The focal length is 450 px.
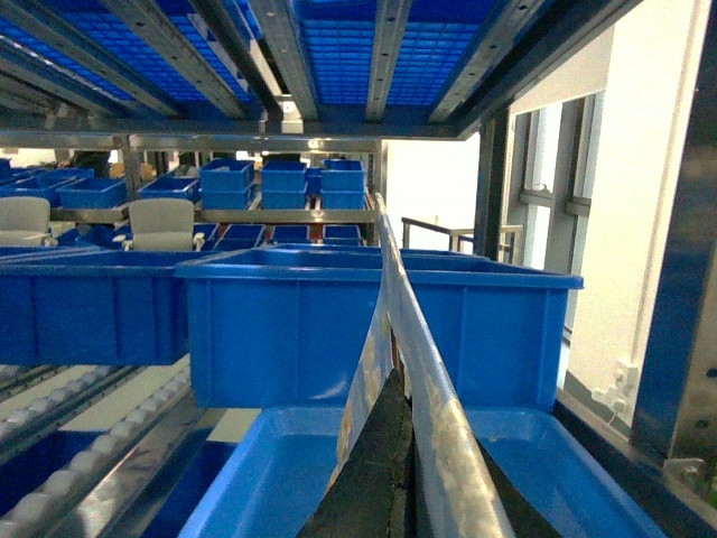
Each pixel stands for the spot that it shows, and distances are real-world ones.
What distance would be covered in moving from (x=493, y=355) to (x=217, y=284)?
1.070ft

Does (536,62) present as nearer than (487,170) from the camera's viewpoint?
Yes

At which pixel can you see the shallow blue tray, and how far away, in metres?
[270, 460], 0.446 metres

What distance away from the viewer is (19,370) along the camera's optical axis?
2.440 ft

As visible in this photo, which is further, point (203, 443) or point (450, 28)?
point (450, 28)

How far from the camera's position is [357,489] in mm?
64

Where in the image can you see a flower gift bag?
(392,291)

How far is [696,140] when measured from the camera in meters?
0.38

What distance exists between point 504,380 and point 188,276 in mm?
381

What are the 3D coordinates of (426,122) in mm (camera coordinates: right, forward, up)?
(135, 1043, 364)

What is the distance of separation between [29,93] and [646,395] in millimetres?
1191

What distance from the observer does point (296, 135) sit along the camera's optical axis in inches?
41.46

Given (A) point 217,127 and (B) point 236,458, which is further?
(A) point 217,127

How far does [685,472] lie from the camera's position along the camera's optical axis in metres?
0.41

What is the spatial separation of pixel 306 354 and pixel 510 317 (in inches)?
9.42

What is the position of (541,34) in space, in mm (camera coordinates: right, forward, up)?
(254, 655, 359)

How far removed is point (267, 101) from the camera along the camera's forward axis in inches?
38.12

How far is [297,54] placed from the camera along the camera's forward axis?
676mm

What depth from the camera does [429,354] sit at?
0.09 metres
